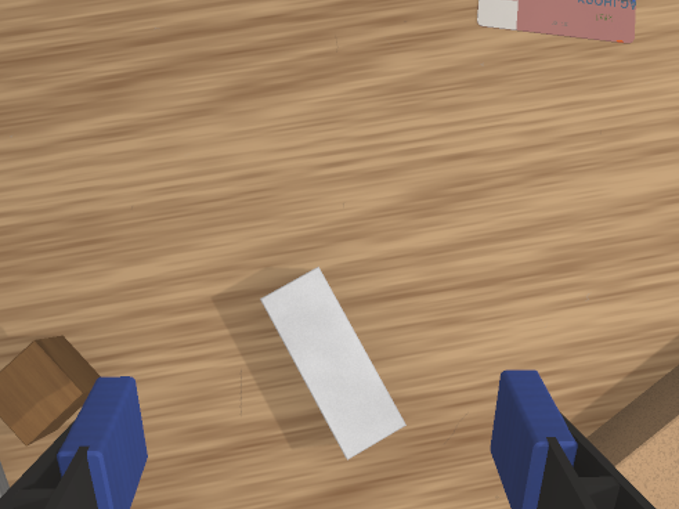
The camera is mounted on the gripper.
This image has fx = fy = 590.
[request] How far from the camera would you say the block at (x=332, y=363) is?
A: 267 mm B: 547 mm C: 130 mm
[reply] A
[request] Guess how far the point at (x=33, y=184) is from the lens.
A: 297 mm B: 535 mm
[reply] A
[request] Say the depth of the point at (x=73, y=282).
A: 1079 mm B: 295 mm C: 154 mm D: 564 mm
[reply] B
